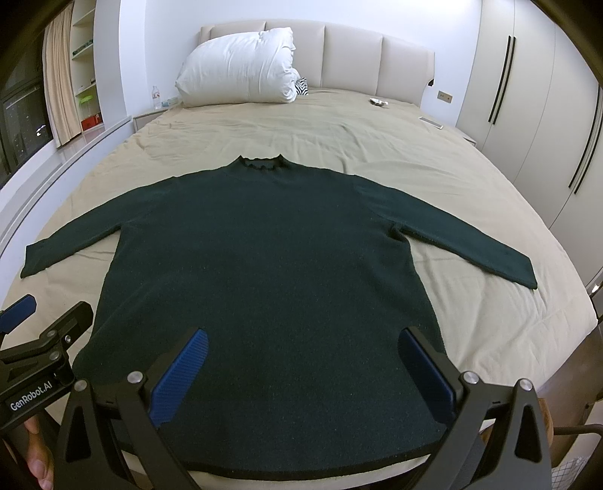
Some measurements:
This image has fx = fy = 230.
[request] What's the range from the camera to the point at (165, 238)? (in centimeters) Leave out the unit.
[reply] 31.5
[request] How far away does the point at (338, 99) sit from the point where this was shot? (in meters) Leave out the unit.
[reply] 1.196
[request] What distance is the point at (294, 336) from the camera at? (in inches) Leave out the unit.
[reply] 9.4
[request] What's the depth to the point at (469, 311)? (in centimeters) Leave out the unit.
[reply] 26.6
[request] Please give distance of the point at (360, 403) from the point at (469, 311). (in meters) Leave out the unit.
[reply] 0.208
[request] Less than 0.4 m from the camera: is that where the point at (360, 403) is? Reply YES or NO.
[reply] YES
